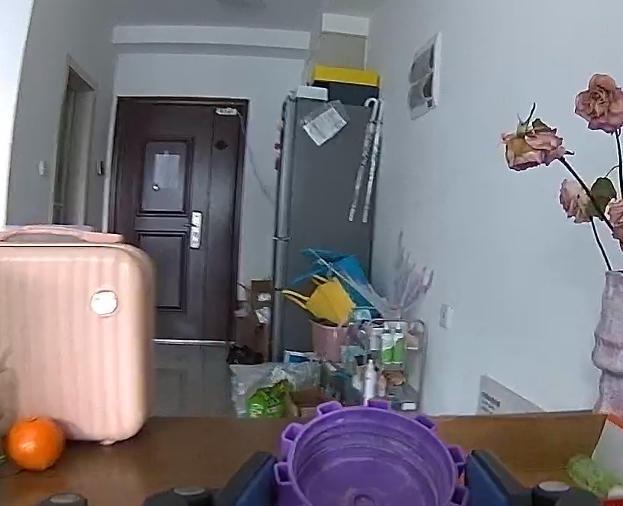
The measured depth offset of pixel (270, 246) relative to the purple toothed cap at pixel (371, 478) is four hundred eighty centimetres.
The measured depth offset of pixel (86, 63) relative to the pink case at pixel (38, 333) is three hundred eighteen centimetres.
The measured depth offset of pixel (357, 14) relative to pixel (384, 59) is fifty-two centimetres.
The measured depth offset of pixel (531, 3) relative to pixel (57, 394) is ninety centimetres.
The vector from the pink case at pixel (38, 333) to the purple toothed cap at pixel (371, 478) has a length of fifty-six centimetres.
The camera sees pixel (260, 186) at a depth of four hundred ninety-three centimetres.
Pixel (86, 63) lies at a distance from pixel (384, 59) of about two hundred thirteen centimetres.
